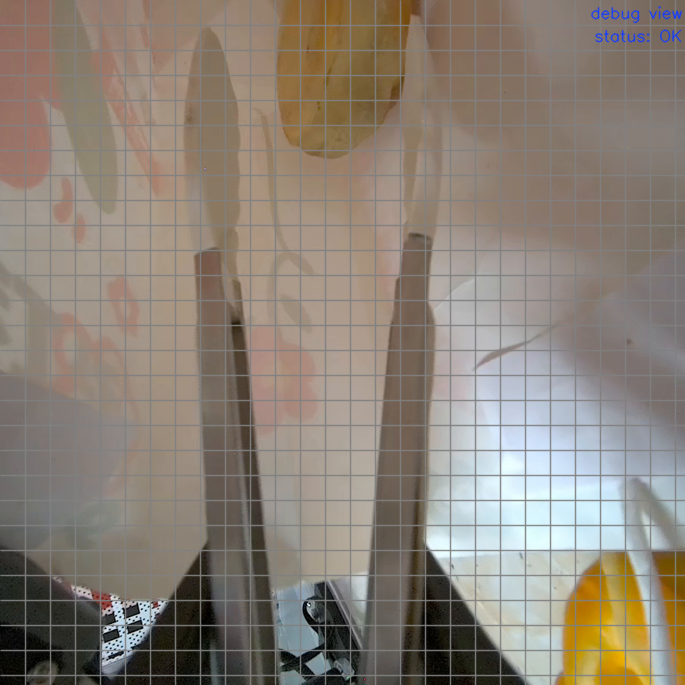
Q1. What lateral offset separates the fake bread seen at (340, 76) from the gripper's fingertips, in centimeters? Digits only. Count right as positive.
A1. +1.4

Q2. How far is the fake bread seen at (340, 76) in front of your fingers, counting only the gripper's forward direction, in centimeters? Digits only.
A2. 11.1

